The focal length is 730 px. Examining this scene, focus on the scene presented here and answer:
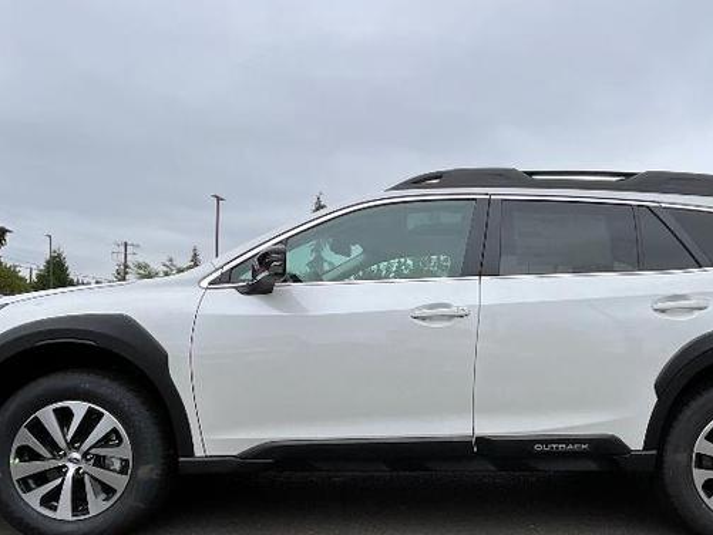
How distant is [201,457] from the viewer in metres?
3.50

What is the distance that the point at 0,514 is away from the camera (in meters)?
3.75

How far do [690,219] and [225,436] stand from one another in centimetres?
255

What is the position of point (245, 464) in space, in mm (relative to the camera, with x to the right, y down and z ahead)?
(-523, 944, 3461)

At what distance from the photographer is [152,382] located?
3.55 meters

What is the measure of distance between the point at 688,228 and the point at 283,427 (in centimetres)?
224

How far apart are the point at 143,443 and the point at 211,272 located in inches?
34.5

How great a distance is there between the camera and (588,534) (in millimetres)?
3462

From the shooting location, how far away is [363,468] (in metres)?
3.42

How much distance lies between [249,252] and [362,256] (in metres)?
0.56

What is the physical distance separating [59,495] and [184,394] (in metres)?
0.77

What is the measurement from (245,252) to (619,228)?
1.88 m

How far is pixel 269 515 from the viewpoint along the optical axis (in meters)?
3.95

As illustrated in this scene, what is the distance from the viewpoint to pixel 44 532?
3.47 meters

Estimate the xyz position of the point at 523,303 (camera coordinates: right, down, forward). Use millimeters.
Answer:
(795, 174, 3403)

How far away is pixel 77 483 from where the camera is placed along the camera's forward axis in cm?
353

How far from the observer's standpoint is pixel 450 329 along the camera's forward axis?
11.1ft

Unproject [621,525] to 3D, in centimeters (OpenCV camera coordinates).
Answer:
(138, 135, 358)
